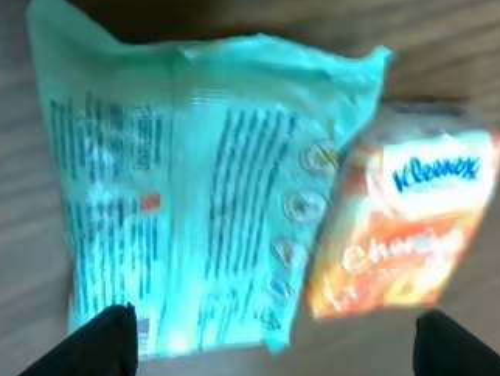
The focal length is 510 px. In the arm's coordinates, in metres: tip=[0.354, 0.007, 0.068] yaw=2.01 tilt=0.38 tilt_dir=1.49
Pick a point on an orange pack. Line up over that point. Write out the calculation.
Orange pack: pixel (410, 232)
Going straight down, the gripper lands at: (225, 191)
Error right in the picture ≈ 0.056 m
Error up in the picture ≈ -0.029 m
Picture right, in the arm's axes = (cos(yaw), sin(yaw)) = (cos(2.01), sin(2.01)) = (-0.425, 0.905)
Picture up, in the arm's axes = (-sin(yaw), cos(yaw)) = (-0.905, -0.425)
Move = error right · picture right + error up · picture up = 0.056 · (-0.425, 0.905) + (-0.029) · (-0.905, -0.425) = (0.002, 0.063) m
Goal = tip + move = (0.354, 0.007) + (0.002, 0.063) = (0.356, 0.070) m
Distance to move = √(0.002² + 0.063²) = 0.063 m
Lined up to begin with (within 0.02 m)? 0.063 ≥ 0.02, so no
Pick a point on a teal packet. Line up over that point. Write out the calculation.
Teal packet: pixel (182, 188)
Going straight down, the gripper lands at: (225, 191)
Error right in the picture ≈ -0.011 m
Error up in the picture ≈ 0.003 m
Picture right, in the arm's axes = (cos(yaw), sin(yaw)) = (cos(2.01), sin(2.01)) = (-0.425, 0.905)
Picture up, in the arm's axes = (-sin(yaw), cos(yaw)) = (-0.905, -0.425)
Move = error right · picture right + error up · picture up = -0.011 · (-0.425, 0.905) + 0.003 · (-0.905, -0.425) = (0.002, -0.011) m
Goal = tip + move = (0.354, 0.007) + (0.002, -0.011) = (0.356, -0.004) m
Distance to move = √(0.002² + (-0.011)²) = 0.011 m
Lined up to begin with (within 0.02 m)? 0.011 < 0.02, so yes
